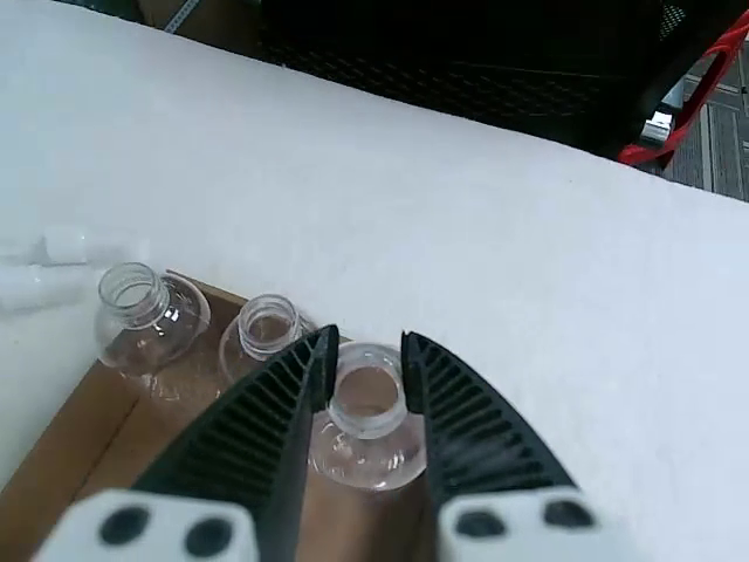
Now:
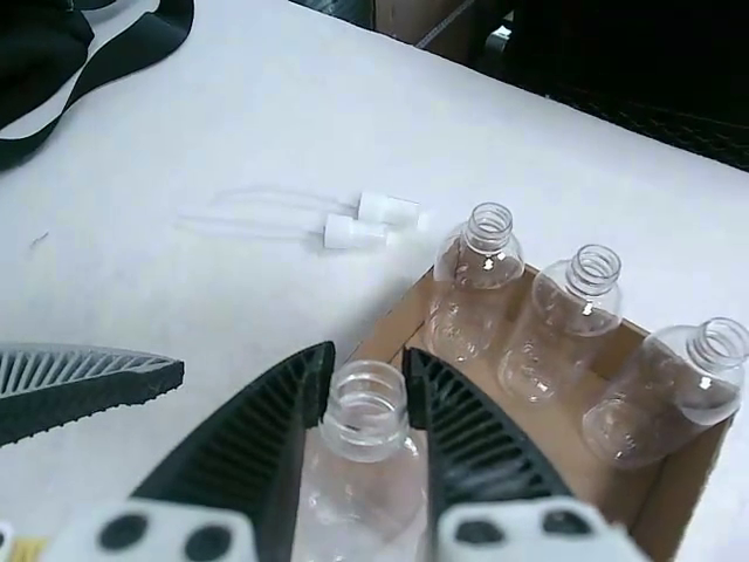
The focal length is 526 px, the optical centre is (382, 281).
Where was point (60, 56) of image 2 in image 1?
out of view
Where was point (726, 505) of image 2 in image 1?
hidden
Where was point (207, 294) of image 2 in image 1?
out of view
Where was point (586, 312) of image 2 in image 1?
hidden
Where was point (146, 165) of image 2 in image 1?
out of view
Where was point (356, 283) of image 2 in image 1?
[57, 349]
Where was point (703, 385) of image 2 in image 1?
hidden
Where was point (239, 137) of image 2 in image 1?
out of view
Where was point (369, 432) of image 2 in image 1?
moved
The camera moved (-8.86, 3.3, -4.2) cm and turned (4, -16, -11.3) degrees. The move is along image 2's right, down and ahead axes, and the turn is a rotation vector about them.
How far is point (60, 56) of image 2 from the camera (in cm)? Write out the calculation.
Match in image 1: out of view, so can't triangulate
Estimated depth ≈ 49.4 cm
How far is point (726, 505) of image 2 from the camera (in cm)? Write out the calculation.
Match in image 1: hidden, so can't triangulate
Estimated depth ≈ 33.5 cm
